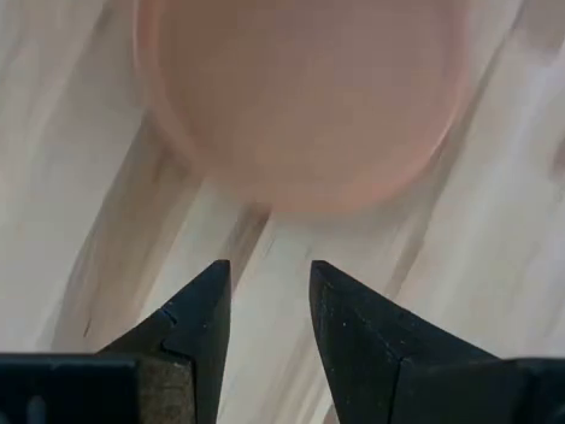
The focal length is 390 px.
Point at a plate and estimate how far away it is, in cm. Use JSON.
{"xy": [304, 99], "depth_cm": 22.9}
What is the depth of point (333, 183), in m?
0.23
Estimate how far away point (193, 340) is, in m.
0.06
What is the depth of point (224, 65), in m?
0.22
